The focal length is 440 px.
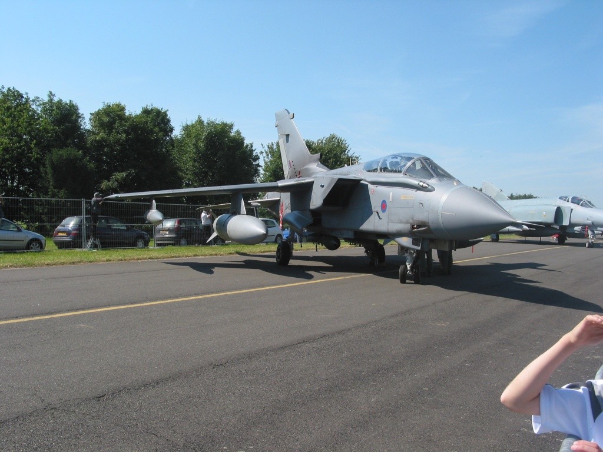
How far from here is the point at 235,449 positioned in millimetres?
2758

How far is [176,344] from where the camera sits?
497 centimetres

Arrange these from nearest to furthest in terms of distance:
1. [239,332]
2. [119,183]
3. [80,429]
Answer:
[80,429], [239,332], [119,183]

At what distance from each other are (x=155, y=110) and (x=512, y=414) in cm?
5575

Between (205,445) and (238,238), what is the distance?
8935 mm

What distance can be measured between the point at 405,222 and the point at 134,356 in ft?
21.6

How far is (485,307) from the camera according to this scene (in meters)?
7.61

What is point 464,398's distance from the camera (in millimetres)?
3691

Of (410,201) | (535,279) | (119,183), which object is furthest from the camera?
(119,183)

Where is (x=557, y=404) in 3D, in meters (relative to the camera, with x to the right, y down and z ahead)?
(1.04, 0.72, 1.79)

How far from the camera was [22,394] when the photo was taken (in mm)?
3479

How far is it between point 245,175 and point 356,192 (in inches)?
1563

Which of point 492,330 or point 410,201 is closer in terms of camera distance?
point 492,330

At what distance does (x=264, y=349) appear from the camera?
484 centimetres

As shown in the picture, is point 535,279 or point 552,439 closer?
point 552,439

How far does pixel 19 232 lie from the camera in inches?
631

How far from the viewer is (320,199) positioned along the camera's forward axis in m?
11.8

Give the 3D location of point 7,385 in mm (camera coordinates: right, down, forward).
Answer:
(-2439, 1321, 3658)

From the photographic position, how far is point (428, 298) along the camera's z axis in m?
8.27

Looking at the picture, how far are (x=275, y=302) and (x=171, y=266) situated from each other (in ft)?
19.6

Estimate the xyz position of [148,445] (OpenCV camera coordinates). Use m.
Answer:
(-0.96, 1.38, 2.77)

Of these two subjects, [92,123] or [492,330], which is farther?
[92,123]

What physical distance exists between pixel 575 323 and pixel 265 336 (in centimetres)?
470
